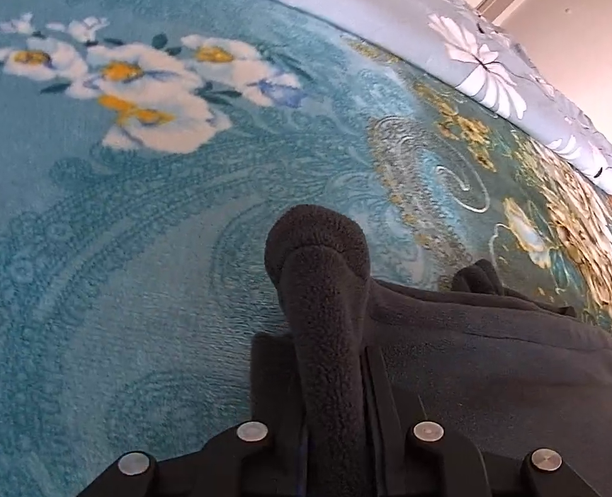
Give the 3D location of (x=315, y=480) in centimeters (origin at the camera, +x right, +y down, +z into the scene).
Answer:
(0.2, 5.4, 8.0)

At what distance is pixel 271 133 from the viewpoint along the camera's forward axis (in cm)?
23.6

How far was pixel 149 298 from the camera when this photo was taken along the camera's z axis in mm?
146

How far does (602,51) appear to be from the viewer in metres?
1.75

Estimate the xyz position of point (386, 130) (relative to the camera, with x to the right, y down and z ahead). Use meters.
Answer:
(0.067, -0.099, 0.309)

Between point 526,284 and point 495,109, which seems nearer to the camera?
point 526,284

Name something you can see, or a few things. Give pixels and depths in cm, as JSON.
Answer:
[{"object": "teal floral blanket", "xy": [29, 252], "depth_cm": 12.8}]

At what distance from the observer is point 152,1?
0.26 meters

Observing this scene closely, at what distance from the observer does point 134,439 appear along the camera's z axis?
113mm

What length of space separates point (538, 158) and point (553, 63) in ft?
7.87

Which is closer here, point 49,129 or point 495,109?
point 49,129

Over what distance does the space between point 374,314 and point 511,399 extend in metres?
0.09

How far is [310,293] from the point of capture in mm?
111

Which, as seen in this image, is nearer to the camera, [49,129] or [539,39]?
[49,129]

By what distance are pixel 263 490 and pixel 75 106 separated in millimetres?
205

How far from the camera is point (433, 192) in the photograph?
293mm

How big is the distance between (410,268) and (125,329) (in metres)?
0.17

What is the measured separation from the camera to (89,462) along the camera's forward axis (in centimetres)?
10.0
